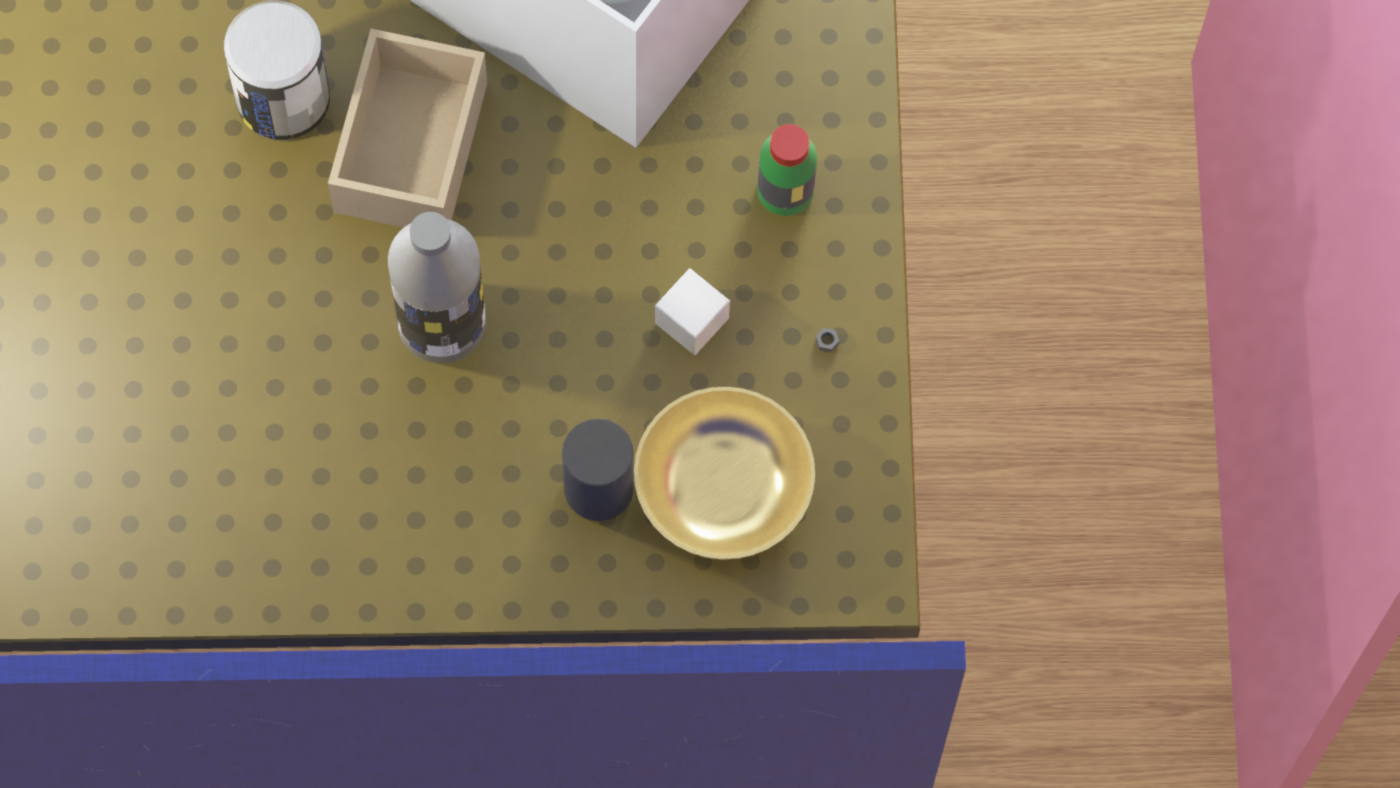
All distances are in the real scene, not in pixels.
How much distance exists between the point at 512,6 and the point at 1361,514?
76.2 cm

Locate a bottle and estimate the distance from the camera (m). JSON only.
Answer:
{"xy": [787, 171], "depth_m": 3.137}

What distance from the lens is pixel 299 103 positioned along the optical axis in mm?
3162

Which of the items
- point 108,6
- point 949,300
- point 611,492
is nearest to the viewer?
point 611,492

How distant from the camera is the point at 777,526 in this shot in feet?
10.181

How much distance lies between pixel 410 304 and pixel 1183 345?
44.04 inches

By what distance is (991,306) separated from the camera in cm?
395.1

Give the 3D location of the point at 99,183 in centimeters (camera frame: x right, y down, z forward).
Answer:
(-47.2, -16.6, 320.9)

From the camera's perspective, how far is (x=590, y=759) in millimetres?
3026

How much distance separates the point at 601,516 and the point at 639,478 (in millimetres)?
45

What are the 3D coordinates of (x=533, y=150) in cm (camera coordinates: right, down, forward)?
(-13.2, -19.2, 322.3)

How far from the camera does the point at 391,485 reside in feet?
10.265

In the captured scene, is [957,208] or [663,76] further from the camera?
[957,208]

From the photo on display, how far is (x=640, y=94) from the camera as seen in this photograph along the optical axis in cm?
313.9

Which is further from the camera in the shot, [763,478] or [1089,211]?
[1089,211]

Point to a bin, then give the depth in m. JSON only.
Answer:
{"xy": [407, 129], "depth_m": 3.224}

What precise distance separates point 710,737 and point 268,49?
0.636 meters

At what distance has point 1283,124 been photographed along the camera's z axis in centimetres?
348.6

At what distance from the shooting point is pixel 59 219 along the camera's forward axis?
3198mm
